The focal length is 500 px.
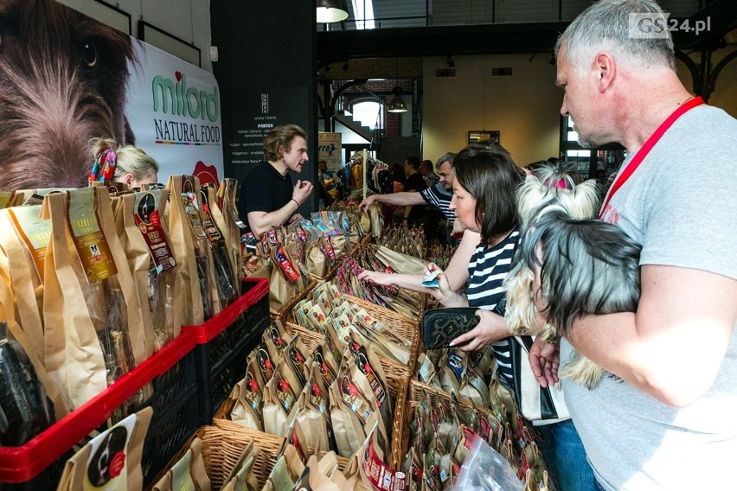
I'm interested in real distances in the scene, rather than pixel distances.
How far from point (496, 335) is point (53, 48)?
3.57 metres

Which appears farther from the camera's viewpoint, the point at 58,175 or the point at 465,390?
the point at 58,175

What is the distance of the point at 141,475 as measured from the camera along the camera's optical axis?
0.82 metres

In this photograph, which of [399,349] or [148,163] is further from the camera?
[148,163]

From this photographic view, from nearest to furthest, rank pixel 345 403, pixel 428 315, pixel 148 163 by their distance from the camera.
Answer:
pixel 345 403, pixel 428 315, pixel 148 163

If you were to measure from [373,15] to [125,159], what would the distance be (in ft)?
32.5

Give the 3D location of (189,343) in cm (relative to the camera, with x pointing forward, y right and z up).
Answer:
(112, -40, -22)

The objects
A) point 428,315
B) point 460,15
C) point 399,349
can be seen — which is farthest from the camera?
point 460,15

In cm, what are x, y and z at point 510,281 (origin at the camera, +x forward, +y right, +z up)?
(124, 35, -9)

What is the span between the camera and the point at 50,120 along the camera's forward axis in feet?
11.5

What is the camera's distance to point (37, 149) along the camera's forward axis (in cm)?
343

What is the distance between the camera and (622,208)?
0.97m

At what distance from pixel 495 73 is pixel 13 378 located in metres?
12.8

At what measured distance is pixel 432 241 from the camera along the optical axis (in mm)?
7027

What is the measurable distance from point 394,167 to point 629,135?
7504 millimetres

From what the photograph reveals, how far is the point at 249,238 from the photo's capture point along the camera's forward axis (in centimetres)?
291

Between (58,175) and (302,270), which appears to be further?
(58,175)

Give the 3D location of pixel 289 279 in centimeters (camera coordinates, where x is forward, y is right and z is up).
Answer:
(216, -34, -15)

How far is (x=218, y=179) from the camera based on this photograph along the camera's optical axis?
229 inches

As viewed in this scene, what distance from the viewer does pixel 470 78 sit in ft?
40.3

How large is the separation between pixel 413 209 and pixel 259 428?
5895mm

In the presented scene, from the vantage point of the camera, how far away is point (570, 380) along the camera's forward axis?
1149 millimetres

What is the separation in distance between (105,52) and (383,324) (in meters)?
3.34
